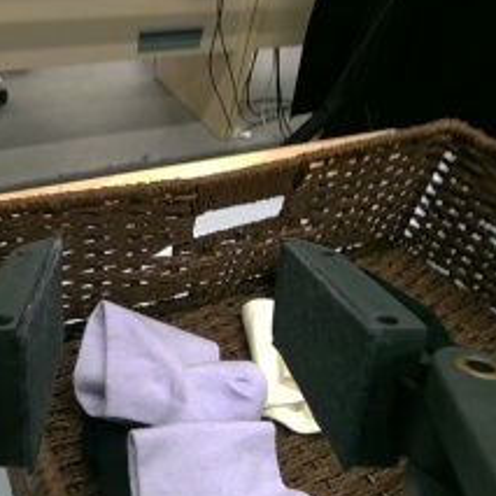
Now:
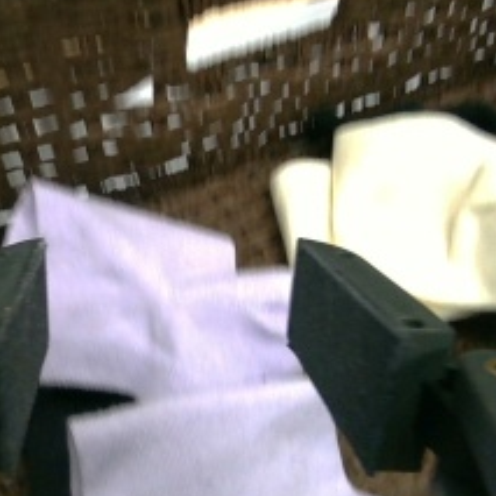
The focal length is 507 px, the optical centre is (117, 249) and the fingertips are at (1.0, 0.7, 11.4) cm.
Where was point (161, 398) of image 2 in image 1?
[178, 423]
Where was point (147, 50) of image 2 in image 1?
[171, 231]
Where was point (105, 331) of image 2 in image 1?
[144, 389]
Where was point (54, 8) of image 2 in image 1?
[125, 208]
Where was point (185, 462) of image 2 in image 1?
[192, 456]
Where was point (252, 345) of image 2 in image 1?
[229, 402]
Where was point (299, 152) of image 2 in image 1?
[261, 294]
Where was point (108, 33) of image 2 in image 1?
[151, 222]
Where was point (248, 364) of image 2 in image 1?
[226, 412]
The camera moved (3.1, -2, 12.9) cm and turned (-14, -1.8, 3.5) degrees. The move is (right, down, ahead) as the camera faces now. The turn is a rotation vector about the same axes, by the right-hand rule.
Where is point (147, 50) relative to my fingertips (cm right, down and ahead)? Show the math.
Same point in image 1: (171, 231)
Lens distortion: small
Corrected for the turn = (171, 231) rotated by (14, 1.8, -3.5) degrees = (185, 99)
Shift in y = 99 − 50 = 49 px
Pixels from centre = 99 − 249 = -150 px
Depth = (focal length × move down − pixels from centre × move ahead) ÷ shift = (507 × (-2) − (-150) × 12.9) ÷ 49 = (-1014 − (-1935)) ÷ 49 = 921 ÷ 49 = 18.8 cm
Right of the camera = (x − centre x) × depth ÷ focal length = (147 − 117) × 18.8 ÷ 507 = 1.1 cm
Down from the camera = (y − centre y) × depth ÷ focal length = (50 − 249) × 18.8 ÷ 507 = -7.4 cm
From the fingertips = (right, down, depth) − fingertips = (1.1, -7.4, 18.8) − (1.0, 0.7, 11.4) = (0.1, -8.1, 7.4) cm
Between the fingers? no
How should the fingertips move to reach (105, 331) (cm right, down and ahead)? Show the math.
Same point in image 1: (144, 389)
Lens distortion: small
Corrected for the turn = (144, 389) rotated by (14, 1.8, -3.5) degrees = (163, 260)
Shift in y = 260 − 331 = -71 px
Pixels from centre = 260 − 249 = 11 px
Depth = (focal length × move down − pixels from centre × move ahead) ÷ shift = (507 × (-2) − 11 × 12.9) ÷ (-71) = (-1014 − 141.9) ÷ (-71) = -1155.9 ÷ (-71) = 16.3 cm
Right of the camera = (x − centre x) × depth ÷ focal length = (105 − 117) × 16.3 ÷ 507 = -0.4 cm
Down from the camera = (y − centre y) × depth ÷ focal length = (331 − 249) × 16.3 ÷ 507 = 2.6 cm
From the fingertips = (right, down, depth) − fingertips = (-0.4, 2.6, 16.3) − (1.0, 0.7, 11.4) = (-1.4, 1.9, 4.9) cm
Between the fingers? no
